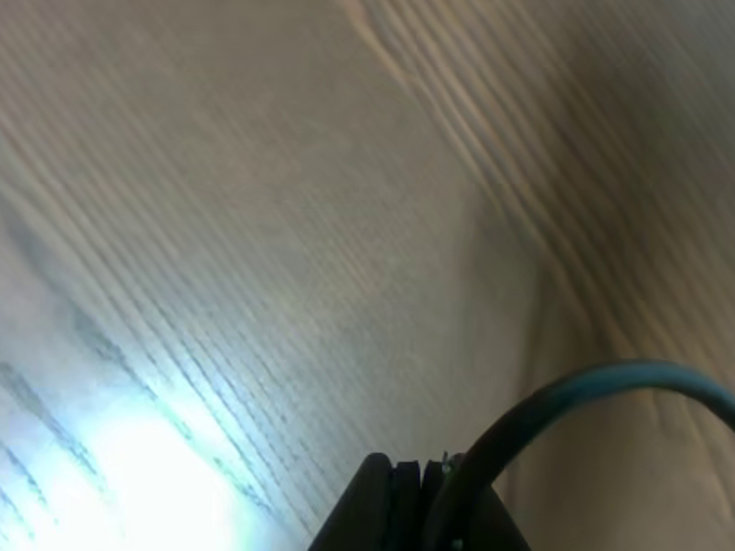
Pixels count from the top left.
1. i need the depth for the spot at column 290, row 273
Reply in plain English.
The z-distance from the camera to the spot at column 290, row 273 is 0.299 meters.
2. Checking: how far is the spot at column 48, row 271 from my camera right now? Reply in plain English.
The spot at column 48, row 271 appears at a camera distance of 0.294 meters.
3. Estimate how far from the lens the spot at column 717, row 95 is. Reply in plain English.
From the lens, the spot at column 717, row 95 is about 0.313 meters away.
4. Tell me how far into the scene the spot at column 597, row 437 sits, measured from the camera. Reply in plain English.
The spot at column 597, row 437 lies at roughly 0.303 meters from the camera.
